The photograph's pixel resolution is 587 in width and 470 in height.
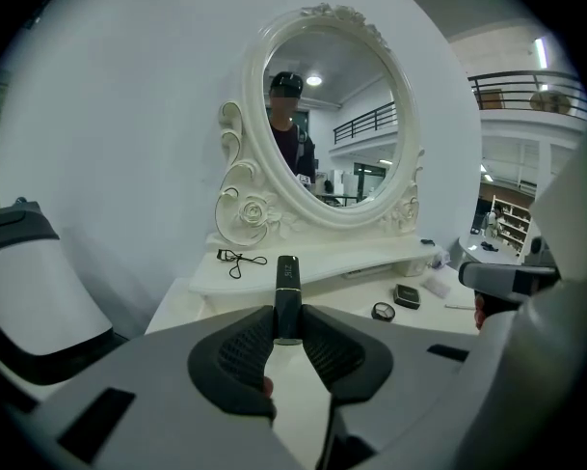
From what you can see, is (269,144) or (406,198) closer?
(269,144)

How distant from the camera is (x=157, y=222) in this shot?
286 millimetres

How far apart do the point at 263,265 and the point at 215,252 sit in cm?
12.9

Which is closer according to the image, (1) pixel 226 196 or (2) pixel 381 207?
(1) pixel 226 196

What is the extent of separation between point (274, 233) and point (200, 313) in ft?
0.75

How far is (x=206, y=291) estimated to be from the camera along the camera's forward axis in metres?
0.21

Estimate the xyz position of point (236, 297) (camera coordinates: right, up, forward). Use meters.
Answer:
(-0.107, -0.119, 0.253)

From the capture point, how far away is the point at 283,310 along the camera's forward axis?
0.10 metres

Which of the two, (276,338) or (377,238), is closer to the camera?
(276,338)

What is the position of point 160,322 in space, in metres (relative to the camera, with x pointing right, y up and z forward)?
(-0.277, -0.185, 0.211)

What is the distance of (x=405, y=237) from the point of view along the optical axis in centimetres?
47.6

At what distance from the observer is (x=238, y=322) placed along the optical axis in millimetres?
72

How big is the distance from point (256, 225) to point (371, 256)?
289 mm

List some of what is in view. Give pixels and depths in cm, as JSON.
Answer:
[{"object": "tube", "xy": [286, 297], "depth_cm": 10.6}]

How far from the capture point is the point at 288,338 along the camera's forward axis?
3.65 inches

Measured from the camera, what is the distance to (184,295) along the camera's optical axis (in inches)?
11.57

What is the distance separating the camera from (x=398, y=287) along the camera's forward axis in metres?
0.33

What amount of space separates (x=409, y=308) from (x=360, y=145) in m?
5.14
